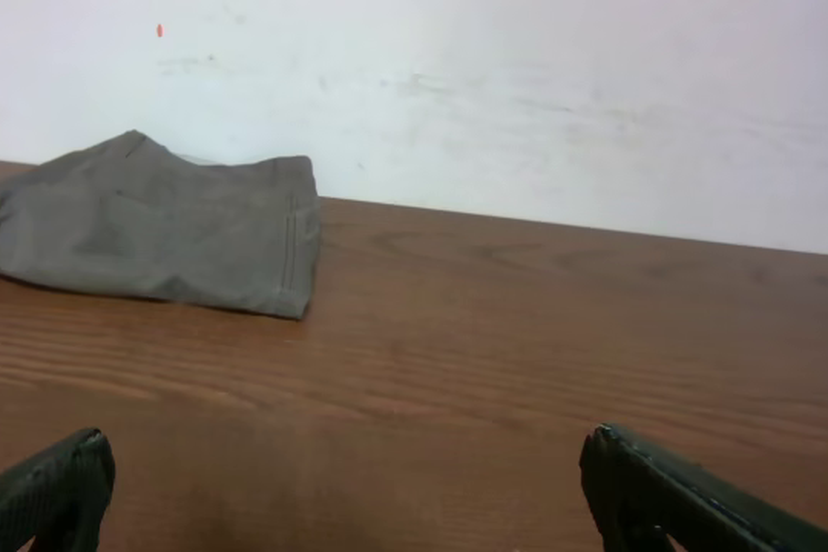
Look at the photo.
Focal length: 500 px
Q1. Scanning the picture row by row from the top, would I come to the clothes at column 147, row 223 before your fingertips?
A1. Yes.

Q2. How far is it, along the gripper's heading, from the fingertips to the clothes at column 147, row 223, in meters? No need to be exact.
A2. I'd say 0.37 m.

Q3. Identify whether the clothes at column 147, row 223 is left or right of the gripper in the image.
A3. It's left for the clothes at column 147, row 223.

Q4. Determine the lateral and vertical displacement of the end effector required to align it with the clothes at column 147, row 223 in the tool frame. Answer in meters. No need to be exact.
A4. Shift 0.19 m to the left and 0.09 m down.

